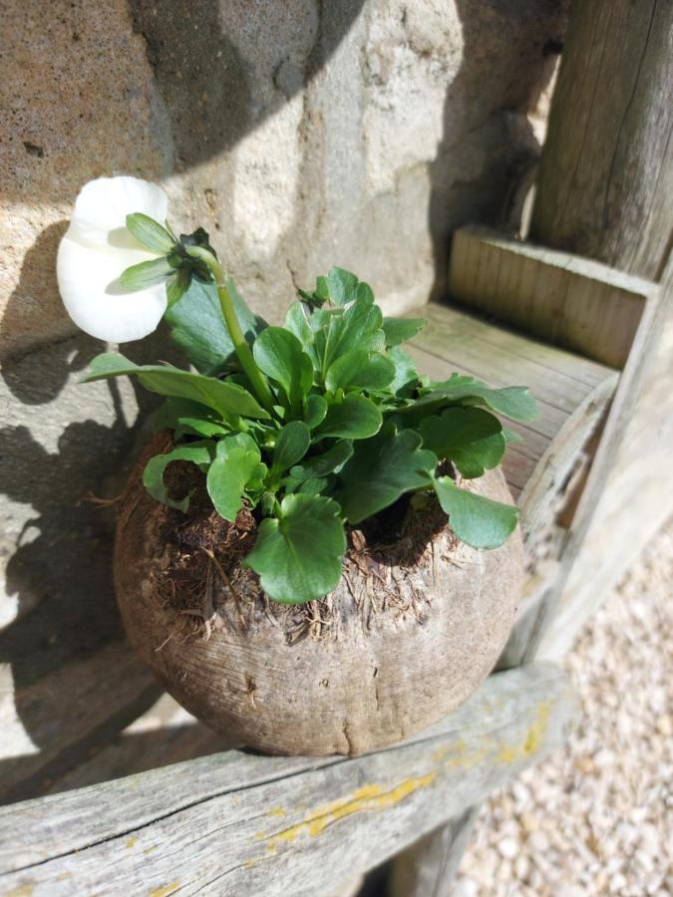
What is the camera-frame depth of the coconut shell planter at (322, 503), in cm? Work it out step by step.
Edge pixels: (92, 182), (438, 719)
Real size across the view: about 24.0 cm
Size in pixels = sqrt((438 - 92)^2 + (719 - 182)^2) = 639 px
Focal length: about 620 px
Distance from the camera = focal length * real size / size in pixels = 620 * 24.0 / 639 = 23.3 cm
